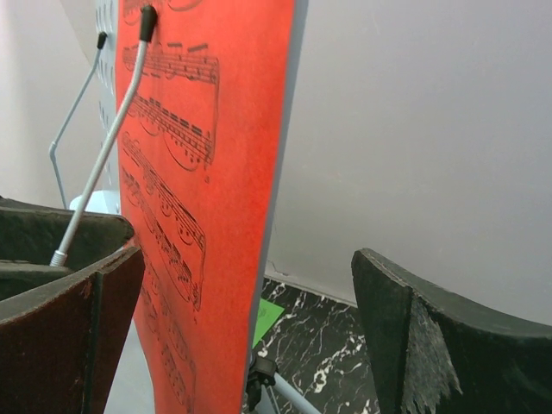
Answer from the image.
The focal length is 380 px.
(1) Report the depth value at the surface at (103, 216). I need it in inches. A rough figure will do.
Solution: 8 inches.
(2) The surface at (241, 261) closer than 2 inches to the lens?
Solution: No.
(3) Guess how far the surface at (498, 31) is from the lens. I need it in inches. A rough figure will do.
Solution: 18 inches.
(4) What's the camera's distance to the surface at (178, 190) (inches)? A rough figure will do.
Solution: 5 inches.
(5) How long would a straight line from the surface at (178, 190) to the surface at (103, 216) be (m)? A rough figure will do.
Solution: 0.09 meters.
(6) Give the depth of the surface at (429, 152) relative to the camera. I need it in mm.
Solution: 555 millimeters.
